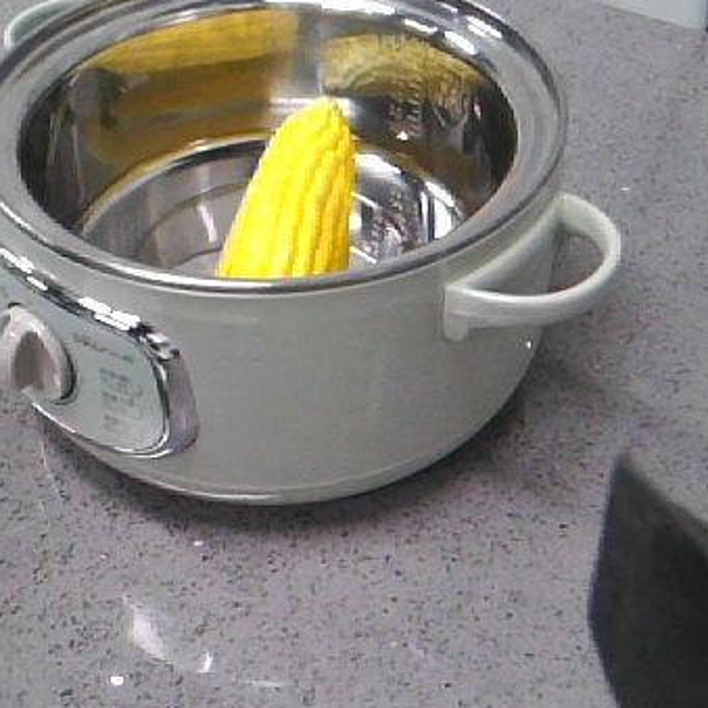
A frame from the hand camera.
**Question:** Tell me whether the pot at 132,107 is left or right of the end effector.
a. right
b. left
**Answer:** b

